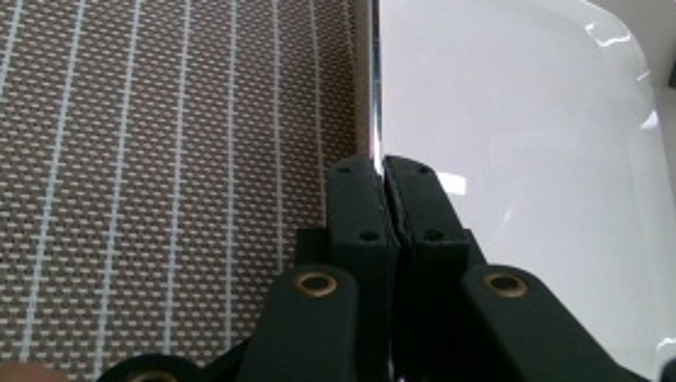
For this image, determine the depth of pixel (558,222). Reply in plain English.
Looks like 17.8 cm.
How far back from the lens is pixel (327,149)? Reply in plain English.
About 14.5 cm.
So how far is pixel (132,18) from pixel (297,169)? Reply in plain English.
It's about 5.6 cm.
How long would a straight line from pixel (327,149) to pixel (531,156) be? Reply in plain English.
About 7.7 cm apart.
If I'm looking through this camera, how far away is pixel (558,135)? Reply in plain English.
Close to 18.9 cm.
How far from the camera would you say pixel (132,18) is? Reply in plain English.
The camera is 13.0 cm from pixel (132,18).
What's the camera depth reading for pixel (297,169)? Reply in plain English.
About 13.8 cm from the camera.
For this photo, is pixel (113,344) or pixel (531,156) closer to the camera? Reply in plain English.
Pixel (113,344), it seems.
